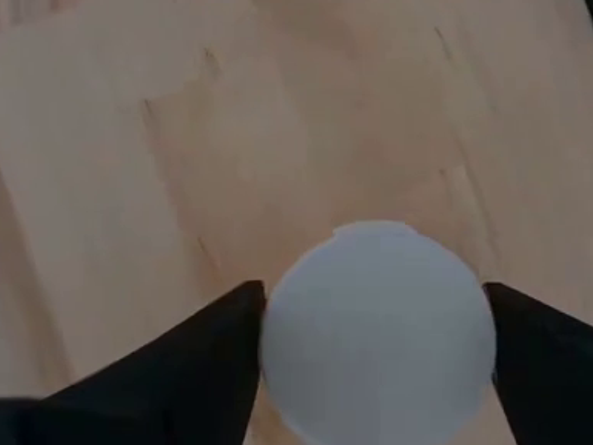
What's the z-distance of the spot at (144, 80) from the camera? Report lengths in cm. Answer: about 16.3cm
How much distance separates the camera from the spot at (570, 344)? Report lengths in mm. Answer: about 73mm
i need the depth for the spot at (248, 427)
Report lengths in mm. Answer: about 161mm
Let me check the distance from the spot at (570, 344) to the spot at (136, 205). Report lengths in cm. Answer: about 13.1cm
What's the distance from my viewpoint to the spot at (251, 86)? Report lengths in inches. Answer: about 6.4in
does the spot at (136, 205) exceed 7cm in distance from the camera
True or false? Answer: true
